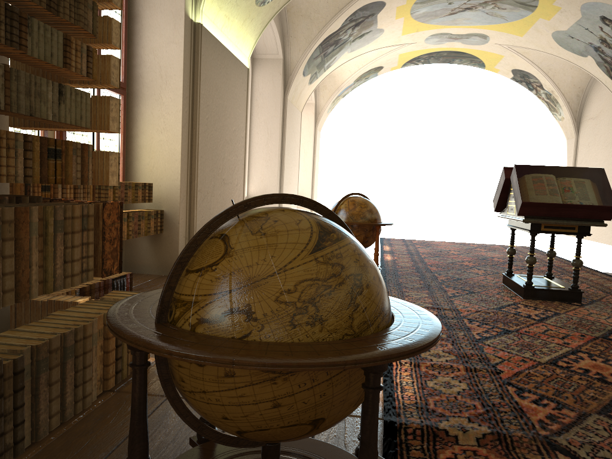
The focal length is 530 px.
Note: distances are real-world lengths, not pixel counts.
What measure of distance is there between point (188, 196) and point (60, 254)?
5.07 meters

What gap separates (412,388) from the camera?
394cm

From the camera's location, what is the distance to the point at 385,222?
28.7ft

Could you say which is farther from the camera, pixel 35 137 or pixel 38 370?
pixel 35 137

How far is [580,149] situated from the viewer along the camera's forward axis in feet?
72.4

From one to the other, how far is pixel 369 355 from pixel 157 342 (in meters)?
0.64

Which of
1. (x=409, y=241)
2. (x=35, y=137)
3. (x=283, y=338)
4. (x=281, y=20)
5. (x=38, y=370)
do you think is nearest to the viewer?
(x=283, y=338)

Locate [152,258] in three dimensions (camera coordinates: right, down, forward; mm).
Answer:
(-2415, 290, 8348)

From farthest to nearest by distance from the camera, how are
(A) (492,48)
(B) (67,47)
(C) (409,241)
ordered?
(A) (492,48), (C) (409,241), (B) (67,47)

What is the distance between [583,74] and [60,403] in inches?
901

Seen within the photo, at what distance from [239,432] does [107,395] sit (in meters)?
2.11

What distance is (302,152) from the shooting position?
23614mm

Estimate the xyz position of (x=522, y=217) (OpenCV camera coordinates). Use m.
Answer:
(3.10, -0.33, 7.60)

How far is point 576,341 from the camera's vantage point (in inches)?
216

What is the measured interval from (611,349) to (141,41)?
7.44 m

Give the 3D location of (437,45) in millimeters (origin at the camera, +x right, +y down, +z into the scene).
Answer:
(5279, -7846, 21325)

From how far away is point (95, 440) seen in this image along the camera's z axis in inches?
117

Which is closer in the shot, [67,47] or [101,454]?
[101,454]

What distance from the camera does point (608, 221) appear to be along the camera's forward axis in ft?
62.2

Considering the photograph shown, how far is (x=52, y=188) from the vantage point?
17.7 ft

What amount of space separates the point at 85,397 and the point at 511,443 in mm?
2591

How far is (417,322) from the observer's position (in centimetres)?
200

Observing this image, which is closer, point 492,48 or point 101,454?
point 101,454
